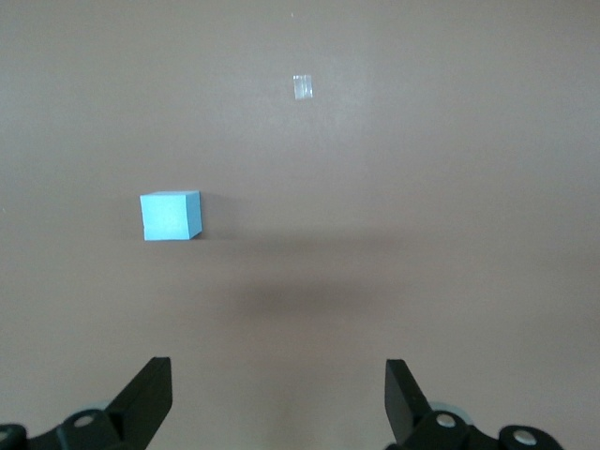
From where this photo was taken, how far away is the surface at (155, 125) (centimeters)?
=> 50.3
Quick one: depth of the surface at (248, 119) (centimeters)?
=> 49.9
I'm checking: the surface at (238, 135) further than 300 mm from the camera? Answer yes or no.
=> Yes.
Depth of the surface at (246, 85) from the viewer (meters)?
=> 0.489
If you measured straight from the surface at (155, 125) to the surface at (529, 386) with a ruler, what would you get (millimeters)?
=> 707
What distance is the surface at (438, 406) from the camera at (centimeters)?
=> 59.7
